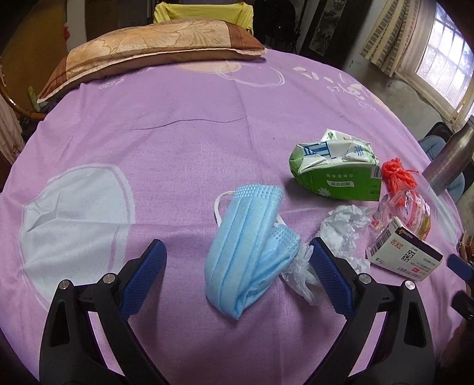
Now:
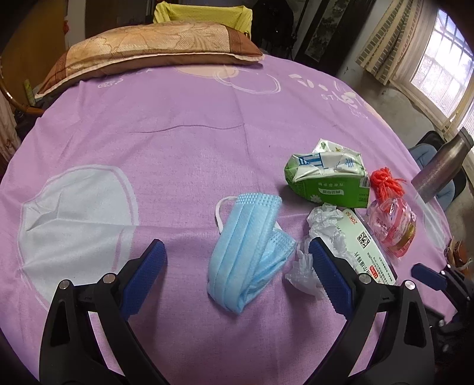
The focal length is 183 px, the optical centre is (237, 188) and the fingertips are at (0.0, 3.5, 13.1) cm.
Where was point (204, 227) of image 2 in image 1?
[202, 224]
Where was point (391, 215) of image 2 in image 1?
[406, 208]
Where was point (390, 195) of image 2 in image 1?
[401, 187]
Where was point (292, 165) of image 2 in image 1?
[297, 155]
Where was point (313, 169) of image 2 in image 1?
[320, 159]
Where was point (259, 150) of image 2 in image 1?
[263, 142]
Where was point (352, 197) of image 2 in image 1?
[363, 189]
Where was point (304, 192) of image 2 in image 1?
[312, 185]
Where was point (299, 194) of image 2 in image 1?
[306, 188]
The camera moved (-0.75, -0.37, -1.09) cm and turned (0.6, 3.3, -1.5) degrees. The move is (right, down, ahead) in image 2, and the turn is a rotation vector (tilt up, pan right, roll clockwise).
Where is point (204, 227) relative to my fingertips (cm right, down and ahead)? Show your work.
Same point in image 1: (202, 224)
Lens distortion: small
With the camera's turn undone = (202, 224) rotated by (-0.6, -3.3, 1.5) degrees = (190, 225)
Parallax in x = 190 - 204 = -14 px
Pixels from centre = 190 - 237 = -47 px
Depth = (focal length × move right - pixels from centre × move ahead) / parallax = (183 × (-0.75) - (-47) × (-1.09)) / (-14) = (-137.25 - 51.23) / (-14) = -188.48 / (-14) = 13.5 cm
Right of the camera = (x - centre x) × depth / focal length = (204 - 237) × 13.5 / 183 = -2.4 cm
Down from the camera = (y - centre y) × depth / focal length = (227 - 188) × 13.5 / 183 = 2.9 cm
From the fingertips = (right, down, depth) - fingertips = (-2.4, 2.9, 13.5) - (0.0, 3.5, 13.1) = (-2.4, -0.6, 0.4) cm
Between the fingers? maybe
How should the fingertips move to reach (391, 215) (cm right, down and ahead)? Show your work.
Same point in image 1: (406, 208)
Lens distortion: too large to triangulate
Depth by eye ≈ 14.8 cm
Right of the camera ≈ 17.3 cm
Down from the camera ≈ 2.9 cm
From the fingertips = (right, down, depth) - fingertips = (17.3, 2.9, 14.8) - (0.0, 3.5, 13.1) = (17.3, -0.6, 1.7) cm
Between the fingers? no
